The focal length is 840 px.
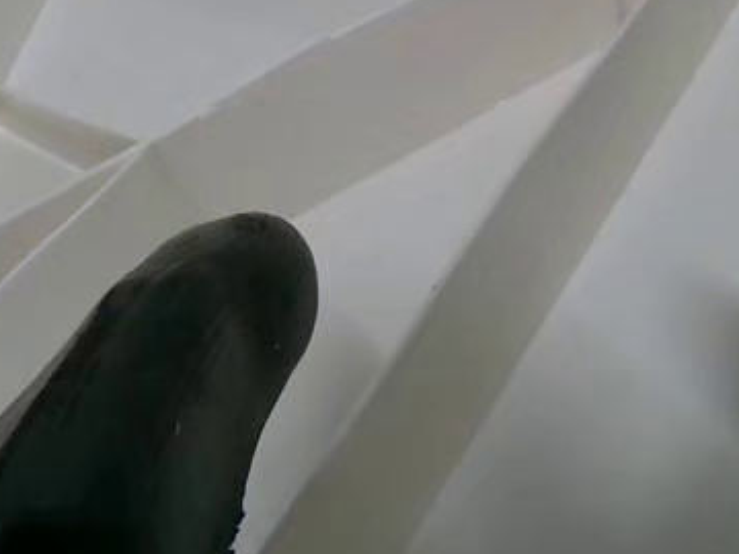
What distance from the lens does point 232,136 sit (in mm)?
156

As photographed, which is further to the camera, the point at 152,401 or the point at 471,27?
the point at 471,27

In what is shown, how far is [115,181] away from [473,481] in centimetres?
8.0

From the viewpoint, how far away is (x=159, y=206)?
15.6 centimetres

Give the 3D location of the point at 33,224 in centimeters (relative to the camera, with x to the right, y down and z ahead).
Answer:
(-5.8, -1.0, 15.2)

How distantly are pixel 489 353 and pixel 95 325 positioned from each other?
73 millimetres

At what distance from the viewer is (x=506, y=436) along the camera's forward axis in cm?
13.5

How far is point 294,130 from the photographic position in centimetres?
16.0

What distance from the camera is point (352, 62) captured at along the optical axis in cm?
15.6

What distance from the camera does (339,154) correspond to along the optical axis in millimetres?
167

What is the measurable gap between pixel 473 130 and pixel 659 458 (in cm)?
7.8

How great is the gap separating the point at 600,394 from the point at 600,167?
0.039 m

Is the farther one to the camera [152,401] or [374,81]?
[374,81]

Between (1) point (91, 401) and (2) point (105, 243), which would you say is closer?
(1) point (91, 401)

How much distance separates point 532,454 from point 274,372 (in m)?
0.056

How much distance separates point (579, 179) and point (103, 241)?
8.4 centimetres

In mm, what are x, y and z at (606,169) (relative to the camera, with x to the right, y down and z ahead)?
(42, -19, 144)

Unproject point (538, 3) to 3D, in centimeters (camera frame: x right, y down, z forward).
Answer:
(3.4, -5.5, 16.0)

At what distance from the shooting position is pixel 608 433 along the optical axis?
0.424 ft

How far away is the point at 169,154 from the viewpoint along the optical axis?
15.2 cm

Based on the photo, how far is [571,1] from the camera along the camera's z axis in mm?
163
